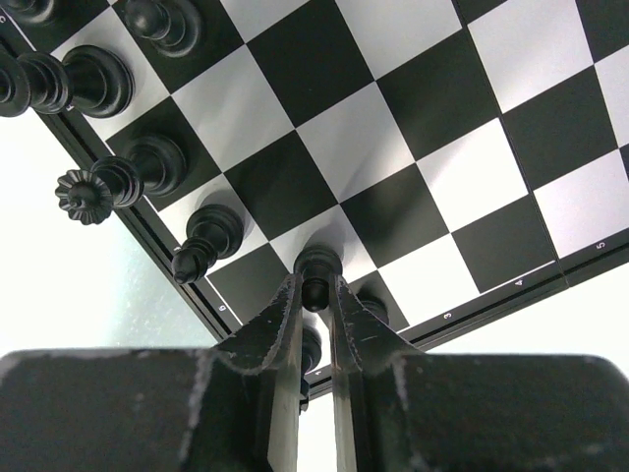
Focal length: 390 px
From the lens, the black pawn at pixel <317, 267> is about 6.4 in away.
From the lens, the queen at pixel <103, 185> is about 4.3 in away.
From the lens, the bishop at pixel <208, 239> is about 5.9 in away.
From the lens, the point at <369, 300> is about 7.1 in away.
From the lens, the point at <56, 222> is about 7.5 in away.
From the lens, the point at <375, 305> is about 7.0 in away.
